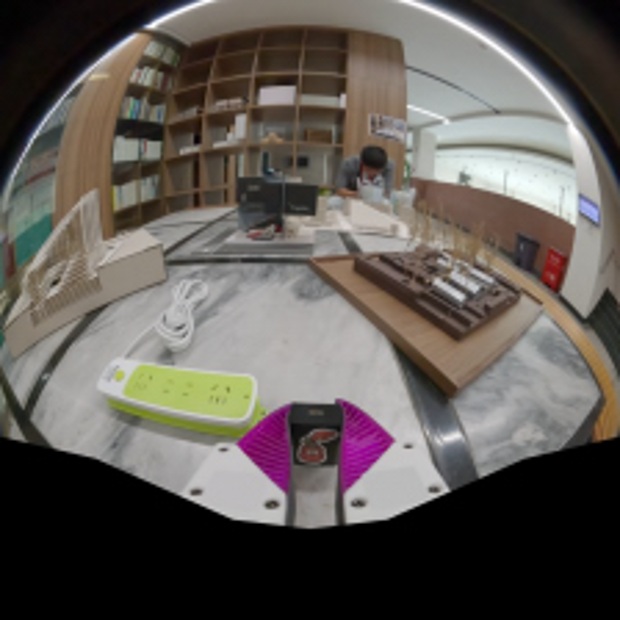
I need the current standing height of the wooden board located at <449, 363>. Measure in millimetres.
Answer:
about 22 millimeters
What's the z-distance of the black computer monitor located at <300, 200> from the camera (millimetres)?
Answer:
about 655 millimeters
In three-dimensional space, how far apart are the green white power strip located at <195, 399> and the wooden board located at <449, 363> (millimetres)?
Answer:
about 314 millimeters
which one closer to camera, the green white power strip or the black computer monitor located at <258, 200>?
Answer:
the green white power strip
